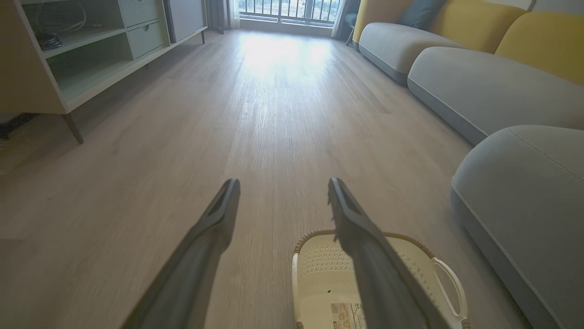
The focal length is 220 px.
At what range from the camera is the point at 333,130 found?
44.93 inches

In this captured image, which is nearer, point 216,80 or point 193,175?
point 193,175

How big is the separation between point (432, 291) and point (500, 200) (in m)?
0.304

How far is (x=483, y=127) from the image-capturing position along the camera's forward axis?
1034 mm

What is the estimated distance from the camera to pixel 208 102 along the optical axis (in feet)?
4.185

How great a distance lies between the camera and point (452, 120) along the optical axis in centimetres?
124.1

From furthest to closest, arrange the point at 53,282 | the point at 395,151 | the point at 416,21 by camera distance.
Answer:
the point at 416,21 > the point at 395,151 > the point at 53,282

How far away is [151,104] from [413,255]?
4.409ft

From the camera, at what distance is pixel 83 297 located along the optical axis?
0.475 metres

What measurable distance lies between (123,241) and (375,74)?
6.940ft

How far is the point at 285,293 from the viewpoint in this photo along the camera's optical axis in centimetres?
51.8

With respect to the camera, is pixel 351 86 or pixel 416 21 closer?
pixel 351 86

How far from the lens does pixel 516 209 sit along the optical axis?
0.496m

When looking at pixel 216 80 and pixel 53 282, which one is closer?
pixel 53 282

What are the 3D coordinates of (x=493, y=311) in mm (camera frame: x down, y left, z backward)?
(374, -499, -513)

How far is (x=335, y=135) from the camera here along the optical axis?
1113 mm

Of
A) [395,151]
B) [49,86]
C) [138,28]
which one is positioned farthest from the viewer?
[138,28]

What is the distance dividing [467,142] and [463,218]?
0.716m

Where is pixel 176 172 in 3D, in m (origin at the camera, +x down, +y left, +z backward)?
(0.050, 0.412, -0.812)

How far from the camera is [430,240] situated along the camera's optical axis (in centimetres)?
66.8

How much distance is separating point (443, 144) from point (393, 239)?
90.1 cm

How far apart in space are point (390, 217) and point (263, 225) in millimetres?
414

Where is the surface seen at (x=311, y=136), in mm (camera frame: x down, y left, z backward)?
(-103, -103, -1080)
